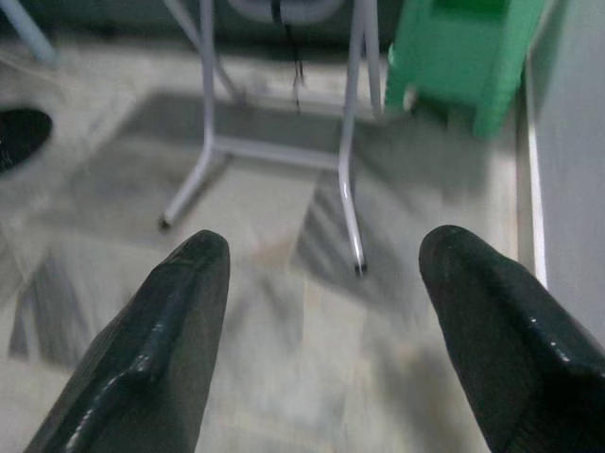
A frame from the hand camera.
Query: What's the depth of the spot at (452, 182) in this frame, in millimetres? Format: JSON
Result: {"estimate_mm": 1025}
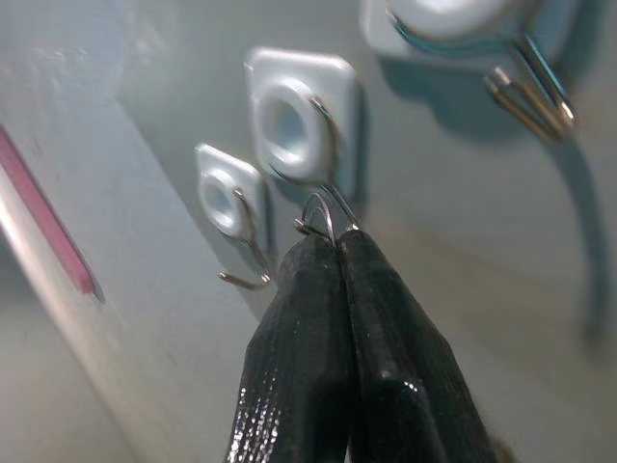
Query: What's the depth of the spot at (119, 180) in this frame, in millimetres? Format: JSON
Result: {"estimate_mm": 276}
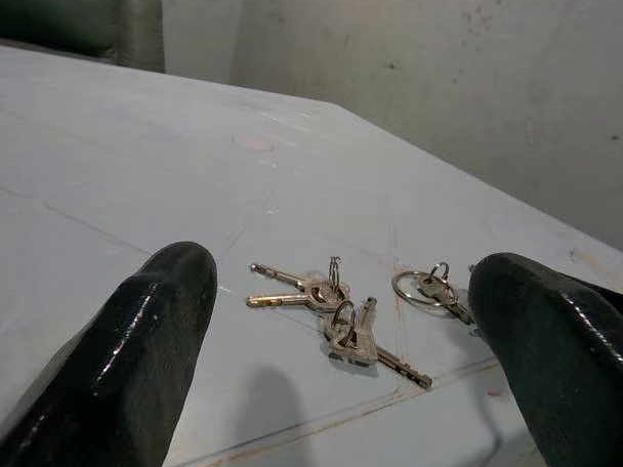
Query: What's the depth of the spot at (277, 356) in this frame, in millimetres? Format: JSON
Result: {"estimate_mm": 190}
